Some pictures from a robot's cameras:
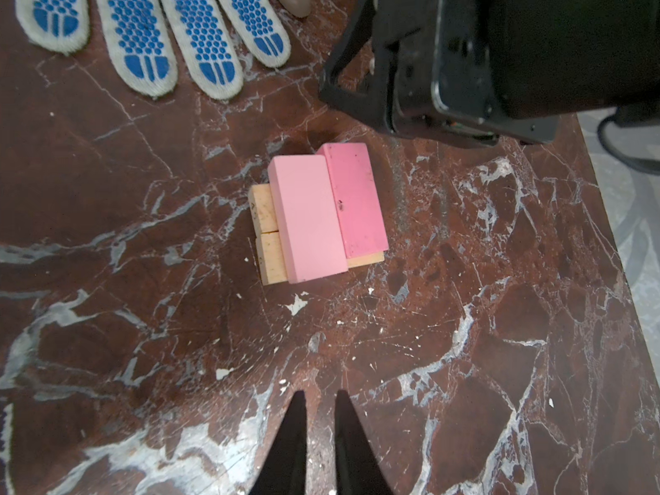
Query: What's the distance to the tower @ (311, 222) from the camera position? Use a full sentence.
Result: From where the picture was taken, the tower @ (311, 222) is about 14.2 centimetres away.
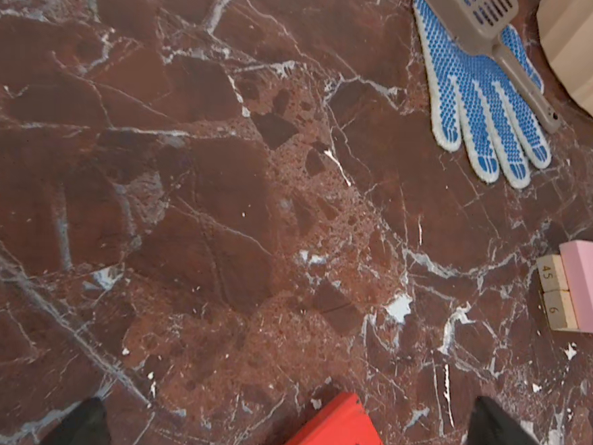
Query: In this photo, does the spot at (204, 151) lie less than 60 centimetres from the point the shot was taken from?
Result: Yes
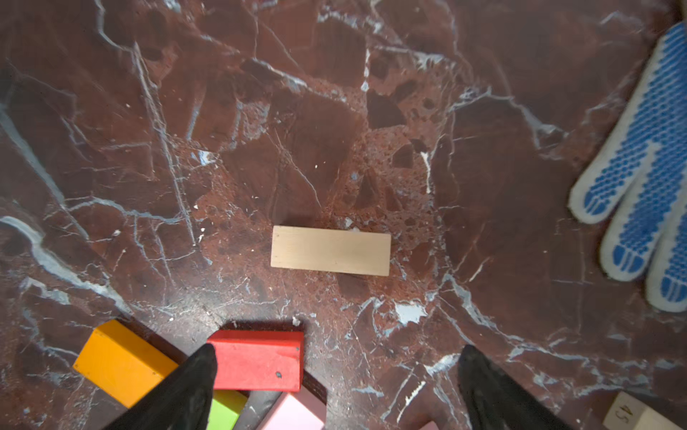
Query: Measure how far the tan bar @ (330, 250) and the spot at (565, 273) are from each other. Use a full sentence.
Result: The distance of the tan bar @ (330, 250) from the spot at (565, 273) is about 16.0 centimetres.
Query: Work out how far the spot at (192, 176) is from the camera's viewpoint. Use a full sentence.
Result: From the lens, the spot at (192, 176) is about 17.0 centimetres away.
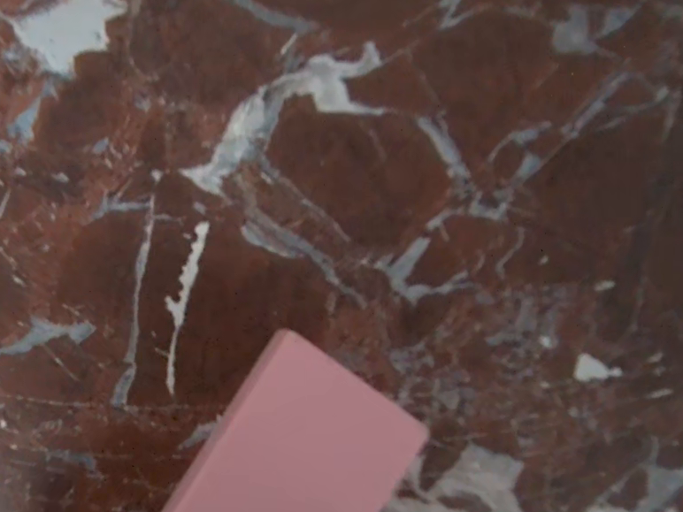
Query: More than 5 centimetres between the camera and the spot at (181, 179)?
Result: Yes
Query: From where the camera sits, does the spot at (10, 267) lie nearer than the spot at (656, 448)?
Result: Yes
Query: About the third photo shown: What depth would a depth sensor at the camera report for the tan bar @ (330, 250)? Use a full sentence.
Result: The depth of the tan bar @ (330, 250) is 15.4 centimetres.
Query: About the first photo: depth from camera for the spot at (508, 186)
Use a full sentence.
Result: The range from the camera to the spot at (508, 186) is 27.1 centimetres.
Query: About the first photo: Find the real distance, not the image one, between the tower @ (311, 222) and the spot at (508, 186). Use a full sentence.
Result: As the crow flies, the tower @ (311, 222) to the spot at (508, 186) is 22.3 centimetres.
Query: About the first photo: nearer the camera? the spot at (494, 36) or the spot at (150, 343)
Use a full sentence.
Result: Checking the spot at (494, 36) against the spot at (150, 343), the one with less depth is the spot at (494, 36).
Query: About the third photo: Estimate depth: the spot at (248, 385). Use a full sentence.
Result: The depth of the spot at (248, 385) is 15.2 centimetres.
